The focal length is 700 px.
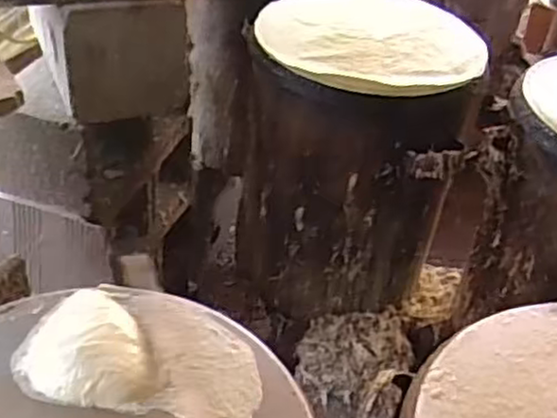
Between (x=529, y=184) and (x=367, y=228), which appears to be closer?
(x=529, y=184)

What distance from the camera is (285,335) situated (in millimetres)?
1338

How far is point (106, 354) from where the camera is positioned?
1.968 feet

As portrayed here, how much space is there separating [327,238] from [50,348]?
25.38 inches

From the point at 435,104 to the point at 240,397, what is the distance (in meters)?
0.62

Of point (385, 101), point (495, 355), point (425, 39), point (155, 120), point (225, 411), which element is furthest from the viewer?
point (155, 120)

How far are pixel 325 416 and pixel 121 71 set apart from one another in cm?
66.0

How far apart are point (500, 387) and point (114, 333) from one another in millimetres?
348

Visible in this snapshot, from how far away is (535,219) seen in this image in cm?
103.9

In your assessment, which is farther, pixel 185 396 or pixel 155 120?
pixel 155 120

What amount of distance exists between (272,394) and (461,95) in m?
0.65

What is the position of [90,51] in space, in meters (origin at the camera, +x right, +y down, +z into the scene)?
(-0.270, -0.226, 1.031)

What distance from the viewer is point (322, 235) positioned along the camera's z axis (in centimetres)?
118.9

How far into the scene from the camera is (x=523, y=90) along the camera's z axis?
1052 mm

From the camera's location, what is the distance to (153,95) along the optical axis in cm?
110.4

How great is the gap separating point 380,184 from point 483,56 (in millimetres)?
265

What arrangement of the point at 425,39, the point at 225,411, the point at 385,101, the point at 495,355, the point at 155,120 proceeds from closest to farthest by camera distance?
1. the point at 225,411
2. the point at 495,355
3. the point at 385,101
4. the point at 425,39
5. the point at 155,120

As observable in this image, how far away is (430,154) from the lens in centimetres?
107.7

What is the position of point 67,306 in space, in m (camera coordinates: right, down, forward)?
(-0.192, 0.089, 0.655)

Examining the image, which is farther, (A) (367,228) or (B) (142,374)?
(A) (367,228)

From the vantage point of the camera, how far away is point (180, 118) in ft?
4.72

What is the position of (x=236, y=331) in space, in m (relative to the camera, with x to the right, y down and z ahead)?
(-0.039, 0.115, 0.664)

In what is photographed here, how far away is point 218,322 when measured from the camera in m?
0.67
